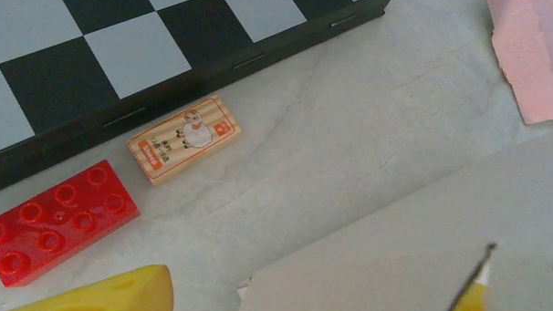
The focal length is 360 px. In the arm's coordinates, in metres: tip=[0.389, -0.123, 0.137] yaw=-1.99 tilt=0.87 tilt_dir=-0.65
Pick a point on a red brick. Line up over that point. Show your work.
Red brick: pixel (60, 222)
Where the gripper would land: (225, 290)
Gap right in the picture ≈ -0.082 m
Gap up in the picture ≈ 0.030 m
Picture right, in the arm's axes = (cos(yaw), sin(yaw)) = (cos(-1.99), sin(-1.99)) = (-0.407, -0.913)
Picture up, in the arm's axes = (-sin(yaw), cos(yaw)) = (0.913, -0.407)
Move = gap right * picture right + gap up * picture up = -0.082 * (-0.407, -0.913) + 0.030 * (0.913, -0.407) = (0.061, 0.063) m
Target = tip + move = (0.389, -0.123) + (0.061, 0.063) = (0.450, -0.060) m
Distance to move = sqrt(0.061^2 + 0.063^2) = 0.088 m
Lined up before moving (within 0.02 m)? 0.088 >= 0.02, so no
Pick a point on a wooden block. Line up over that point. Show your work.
Wooden block: pixel (183, 138)
Where the gripper would land: (225, 290)
Gap right in the picture ≈ -0.029 m
Gap up in the picture ≈ 0.080 m
Picture right, in the arm's axes = (cos(yaw), sin(yaw)) = (cos(-1.99), sin(-1.99)) = (-0.407, -0.913)
Picture up, in the arm's axes = (-sin(yaw), cos(yaw)) = (0.913, -0.407)
Move = gap right * picture right + gap up * picture up = -0.029 * (-0.407, -0.913) + 0.080 * (0.913, -0.407) = (0.085, -0.006) m
Target = tip + move = (0.389, -0.123) + (0.085, -0.006) = (0.474, -0.129) m
Distance to move = sqrt(0.085^2 + (-0.006)^2) = 0.085 m
Lined up before moving (within 0.02 m)? 0.085 >= 0.02, so no
